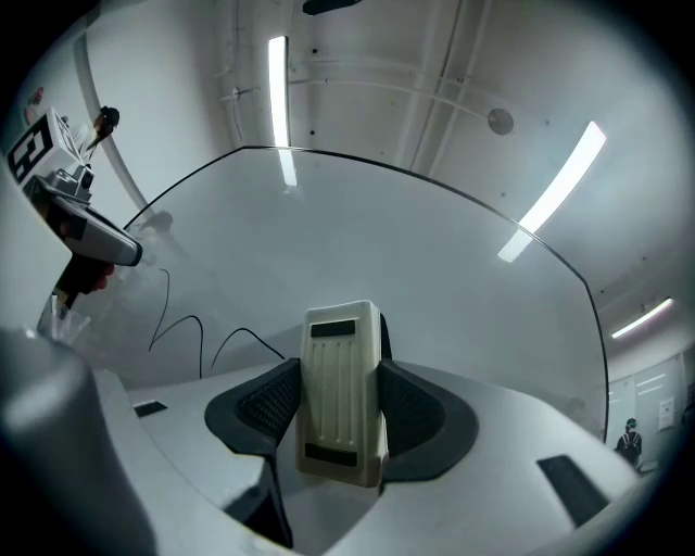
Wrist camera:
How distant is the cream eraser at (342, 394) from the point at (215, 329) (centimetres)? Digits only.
14.6

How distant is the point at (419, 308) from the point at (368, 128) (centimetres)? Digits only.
235.2

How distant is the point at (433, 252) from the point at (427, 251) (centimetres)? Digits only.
1.0

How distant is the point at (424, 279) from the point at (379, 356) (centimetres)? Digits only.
12.7

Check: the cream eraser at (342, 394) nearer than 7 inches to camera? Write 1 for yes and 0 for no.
1

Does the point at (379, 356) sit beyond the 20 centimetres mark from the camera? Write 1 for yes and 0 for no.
0

